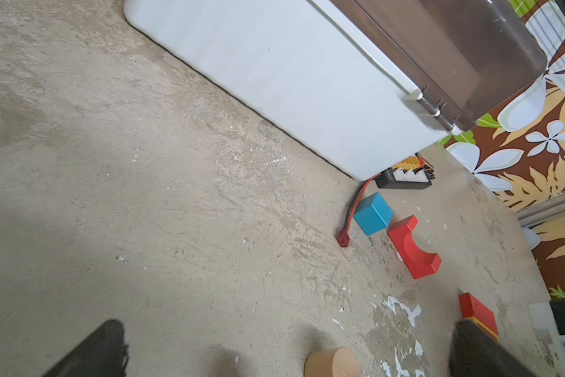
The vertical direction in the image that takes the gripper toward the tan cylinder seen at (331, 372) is down.
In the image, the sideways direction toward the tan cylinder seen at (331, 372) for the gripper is right.
